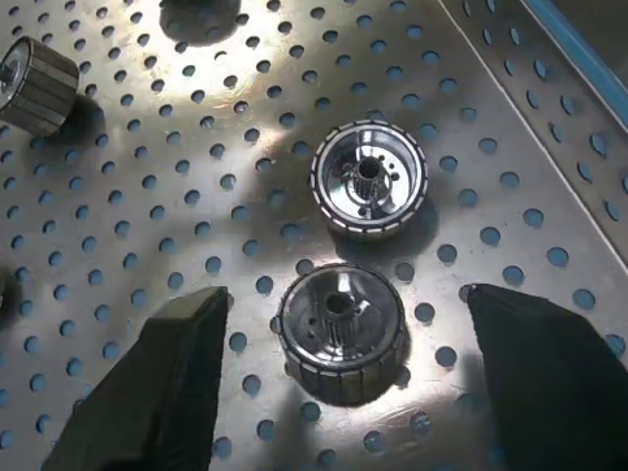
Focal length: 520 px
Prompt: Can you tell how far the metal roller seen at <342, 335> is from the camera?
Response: 14.8 centimetres

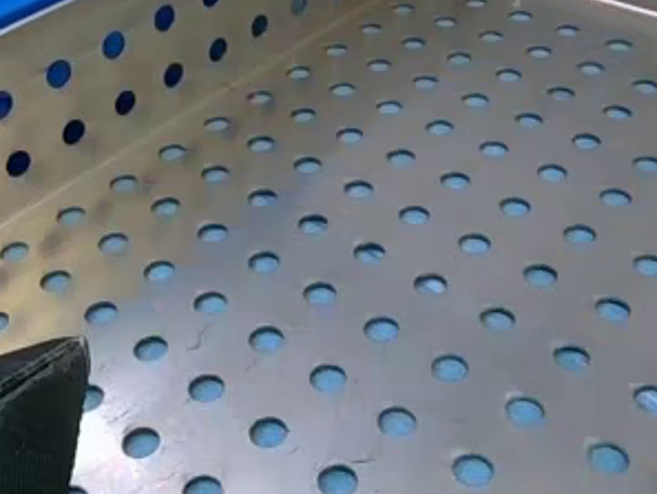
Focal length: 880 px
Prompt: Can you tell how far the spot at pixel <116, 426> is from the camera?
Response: 14.9 centimetres

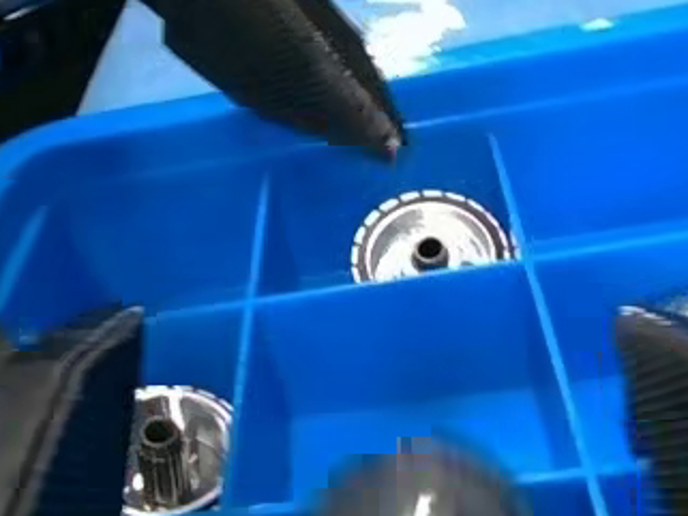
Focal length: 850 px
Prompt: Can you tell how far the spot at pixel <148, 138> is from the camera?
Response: 19.8 centimetres

